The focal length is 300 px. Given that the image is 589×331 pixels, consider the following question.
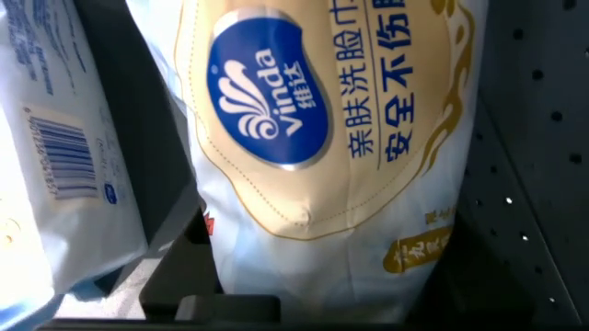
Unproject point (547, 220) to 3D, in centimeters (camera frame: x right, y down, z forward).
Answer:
(15.9, 3.5, 18.8)

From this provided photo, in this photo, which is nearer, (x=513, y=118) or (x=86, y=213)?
(x=86, y=213)

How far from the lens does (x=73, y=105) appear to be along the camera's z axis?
11.6cm

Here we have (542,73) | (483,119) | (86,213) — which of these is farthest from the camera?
(483,119)

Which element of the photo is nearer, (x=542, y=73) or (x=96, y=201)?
(x=96, y=201)

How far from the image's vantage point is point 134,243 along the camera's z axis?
6.13 inches

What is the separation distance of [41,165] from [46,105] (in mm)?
24

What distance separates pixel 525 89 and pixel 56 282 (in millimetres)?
235

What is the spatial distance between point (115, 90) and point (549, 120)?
0.259m

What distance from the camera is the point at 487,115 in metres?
0.199

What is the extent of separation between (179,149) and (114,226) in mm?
77

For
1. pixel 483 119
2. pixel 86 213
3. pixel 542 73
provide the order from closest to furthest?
pixel 86 213, pixel 542 73, pixel 483 119

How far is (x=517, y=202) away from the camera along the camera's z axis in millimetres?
202

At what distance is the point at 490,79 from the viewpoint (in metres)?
0.190

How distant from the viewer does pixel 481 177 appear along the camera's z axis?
0.720 feet

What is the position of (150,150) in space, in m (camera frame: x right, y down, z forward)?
(-0.091, -0.009, 0.191)

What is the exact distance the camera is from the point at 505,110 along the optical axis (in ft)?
0.616

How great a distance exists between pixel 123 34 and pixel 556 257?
0.311m

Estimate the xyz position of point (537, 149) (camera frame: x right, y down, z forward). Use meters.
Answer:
(0.145, -0.009, 0.179)

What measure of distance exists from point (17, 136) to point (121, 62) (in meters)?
0.121

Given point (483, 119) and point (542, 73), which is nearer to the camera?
point (542, 73)

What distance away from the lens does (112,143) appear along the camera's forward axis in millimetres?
146

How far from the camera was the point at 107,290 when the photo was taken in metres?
0.176
